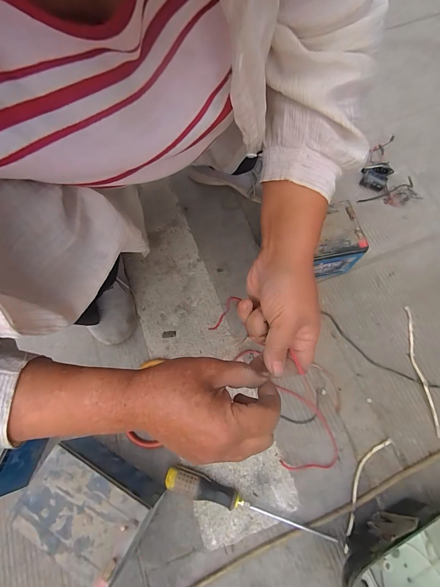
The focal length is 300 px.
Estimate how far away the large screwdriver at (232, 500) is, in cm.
42.6
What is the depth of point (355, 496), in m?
0.431
